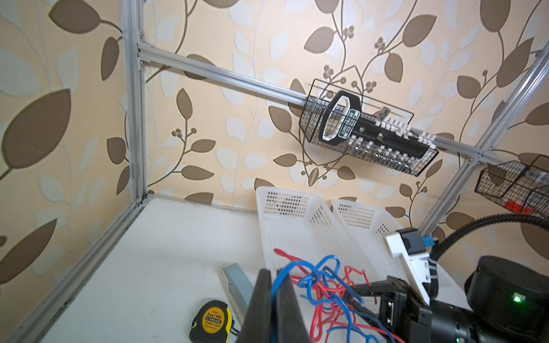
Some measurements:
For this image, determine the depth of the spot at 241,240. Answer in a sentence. The depth is 59.3 cm.
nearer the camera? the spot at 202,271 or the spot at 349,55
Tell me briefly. the spot at 202,271
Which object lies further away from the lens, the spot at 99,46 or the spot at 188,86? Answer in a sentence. It would be the spot at 188,86.
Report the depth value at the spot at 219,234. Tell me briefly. About 59.2 cm from the camera.
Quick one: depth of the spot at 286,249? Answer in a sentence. It's about 60.4 cm away.
